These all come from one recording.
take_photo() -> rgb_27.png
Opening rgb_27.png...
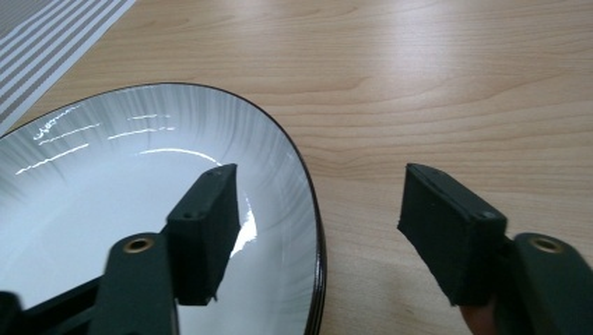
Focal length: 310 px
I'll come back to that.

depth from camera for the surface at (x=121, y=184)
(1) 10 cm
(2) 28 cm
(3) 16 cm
(3)
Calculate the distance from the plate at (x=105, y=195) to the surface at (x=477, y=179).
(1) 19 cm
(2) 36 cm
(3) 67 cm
(1)
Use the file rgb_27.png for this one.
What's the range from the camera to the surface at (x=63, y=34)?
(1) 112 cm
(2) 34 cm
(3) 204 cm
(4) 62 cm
(2)
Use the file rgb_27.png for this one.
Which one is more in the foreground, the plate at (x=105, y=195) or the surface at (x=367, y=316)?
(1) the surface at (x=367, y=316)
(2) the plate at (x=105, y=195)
(1)
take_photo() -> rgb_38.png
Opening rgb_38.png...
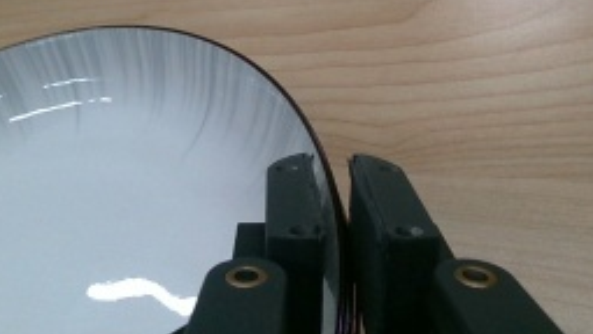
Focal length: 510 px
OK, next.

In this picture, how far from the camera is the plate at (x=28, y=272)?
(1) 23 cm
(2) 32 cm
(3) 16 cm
(3)
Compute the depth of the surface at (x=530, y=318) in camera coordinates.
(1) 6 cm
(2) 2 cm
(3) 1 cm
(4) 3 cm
(1)
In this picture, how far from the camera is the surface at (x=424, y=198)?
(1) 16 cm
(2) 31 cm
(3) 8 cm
(1)
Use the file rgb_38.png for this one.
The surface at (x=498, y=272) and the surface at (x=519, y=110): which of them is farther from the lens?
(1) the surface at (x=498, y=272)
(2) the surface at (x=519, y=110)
(2)
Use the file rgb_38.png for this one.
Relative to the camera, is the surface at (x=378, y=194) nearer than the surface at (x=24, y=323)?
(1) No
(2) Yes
(2)
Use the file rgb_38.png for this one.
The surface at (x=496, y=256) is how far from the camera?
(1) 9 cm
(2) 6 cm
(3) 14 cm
(3)
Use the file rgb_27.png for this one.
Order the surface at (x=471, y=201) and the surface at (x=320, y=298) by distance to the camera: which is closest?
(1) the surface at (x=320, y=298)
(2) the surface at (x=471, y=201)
(2)
